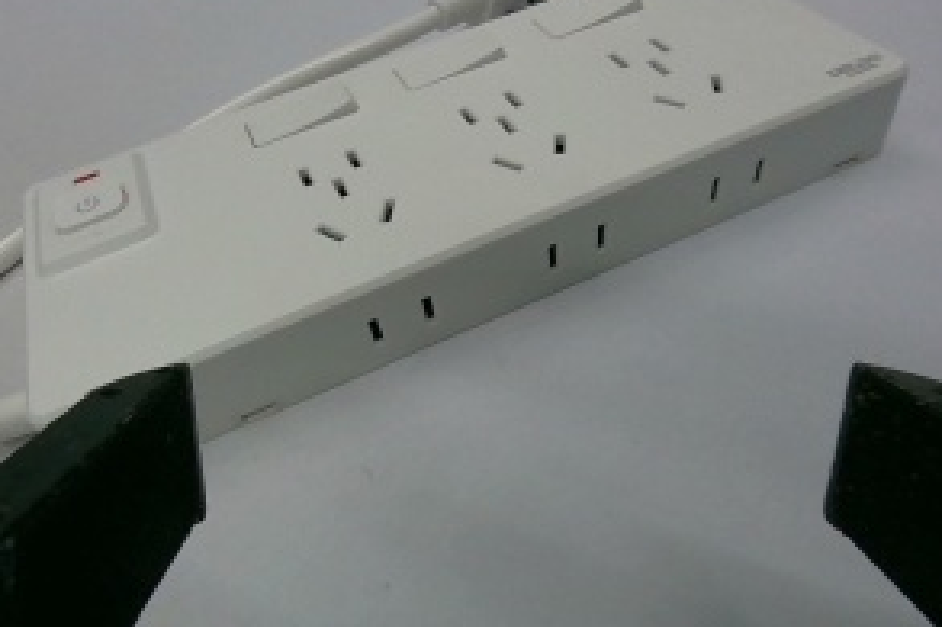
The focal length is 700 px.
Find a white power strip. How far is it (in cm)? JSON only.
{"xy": [297, 239], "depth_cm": 15.5}
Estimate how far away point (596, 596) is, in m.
0.121
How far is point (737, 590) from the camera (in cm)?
11.8
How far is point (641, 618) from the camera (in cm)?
11.8
